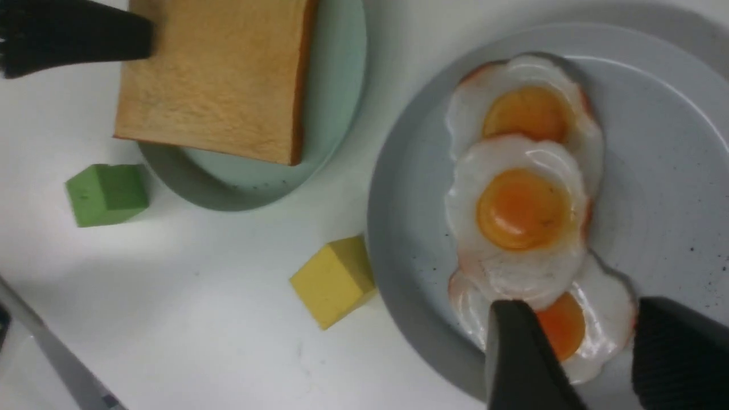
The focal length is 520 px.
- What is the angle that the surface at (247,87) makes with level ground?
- 27 deg.
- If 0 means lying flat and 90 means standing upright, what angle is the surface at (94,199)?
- 3 deg.
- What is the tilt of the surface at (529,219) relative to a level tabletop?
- 17 deg.
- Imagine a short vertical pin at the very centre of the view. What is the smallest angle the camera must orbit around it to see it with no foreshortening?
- 64 deg.
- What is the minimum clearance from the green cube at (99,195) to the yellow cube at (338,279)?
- 14.6 cm.
